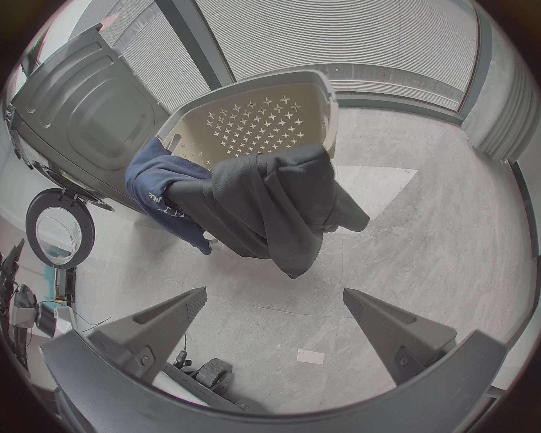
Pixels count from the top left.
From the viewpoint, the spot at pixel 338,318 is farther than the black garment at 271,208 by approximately 7 inches.
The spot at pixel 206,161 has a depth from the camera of 17 inches.
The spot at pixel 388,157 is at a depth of 18 inches.
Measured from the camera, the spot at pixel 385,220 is 15 inches away.
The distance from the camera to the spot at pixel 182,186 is 8 inches.
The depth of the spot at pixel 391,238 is 14 inches.
